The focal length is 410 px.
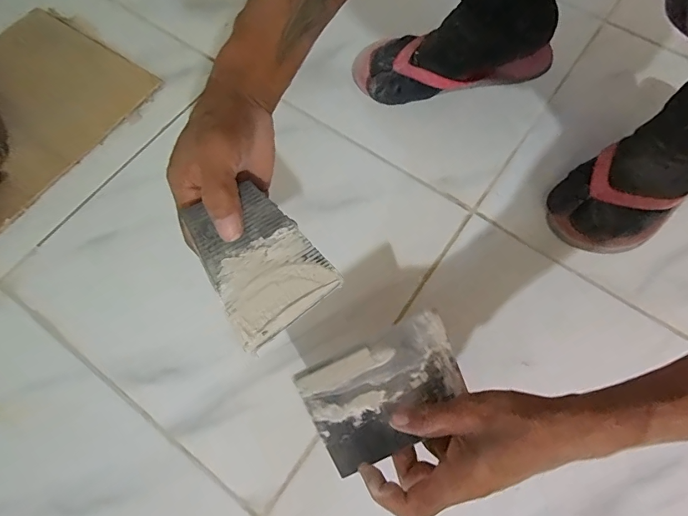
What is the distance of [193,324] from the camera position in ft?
1.512

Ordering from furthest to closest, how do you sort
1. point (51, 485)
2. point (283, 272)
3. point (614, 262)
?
point (614, 262), point (51, 485), point (283, 272)

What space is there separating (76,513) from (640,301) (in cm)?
62.9

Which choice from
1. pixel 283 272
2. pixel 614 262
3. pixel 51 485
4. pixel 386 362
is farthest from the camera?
pixel 614 262

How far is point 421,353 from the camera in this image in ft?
1.160

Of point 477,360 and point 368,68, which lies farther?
point 368,68

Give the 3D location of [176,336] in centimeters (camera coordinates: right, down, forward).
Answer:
(-18.8, 8.8, 45.6)

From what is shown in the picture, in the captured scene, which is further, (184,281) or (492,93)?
(492,93)

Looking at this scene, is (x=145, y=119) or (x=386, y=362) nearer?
(x=386, y=362)

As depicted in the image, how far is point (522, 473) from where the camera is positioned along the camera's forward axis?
0.913 ft

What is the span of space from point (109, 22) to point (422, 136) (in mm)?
507

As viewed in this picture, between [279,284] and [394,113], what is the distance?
401mm

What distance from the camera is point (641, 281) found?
474mm

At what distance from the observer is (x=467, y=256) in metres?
0.481

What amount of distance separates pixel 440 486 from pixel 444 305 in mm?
214

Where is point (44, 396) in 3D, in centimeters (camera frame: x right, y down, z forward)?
(-31.5, 14.6, 42.9)

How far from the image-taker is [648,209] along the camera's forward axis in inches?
18.08

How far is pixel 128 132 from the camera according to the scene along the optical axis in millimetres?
555

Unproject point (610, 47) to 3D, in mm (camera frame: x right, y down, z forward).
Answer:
(390, -308, 597)

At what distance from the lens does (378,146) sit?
583 mm

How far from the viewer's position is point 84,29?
0.621 metres

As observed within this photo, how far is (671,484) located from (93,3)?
0.969 meters

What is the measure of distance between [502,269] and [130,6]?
2.233 ft
